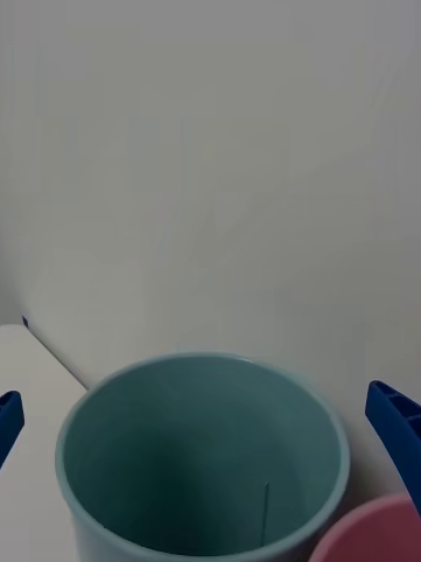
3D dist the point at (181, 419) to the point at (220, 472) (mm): 55
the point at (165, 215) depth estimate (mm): 396
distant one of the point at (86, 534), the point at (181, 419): point at (181, 419)
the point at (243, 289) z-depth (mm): 345
